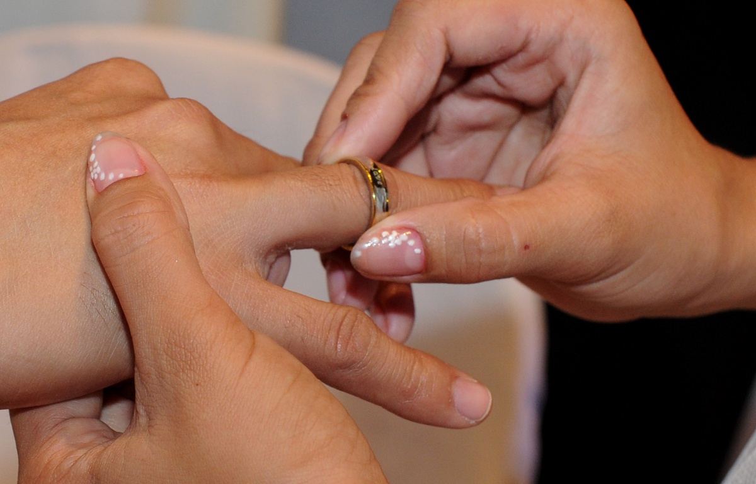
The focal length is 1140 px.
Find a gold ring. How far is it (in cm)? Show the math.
Position in the image: (374, 189)
Edges: (366, 156), (377, 222)
Size in the image = √((377 - 366)² + (222 - 156)²) = 67 px
Actual size ≈ 1.7 cm
Distance from the camera = focal length × actual size / size in the image = 1140 × 1.7 / 67 = 28.9 cm
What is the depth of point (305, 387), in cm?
23.5
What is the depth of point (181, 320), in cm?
23.4
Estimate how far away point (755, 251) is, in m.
0.328
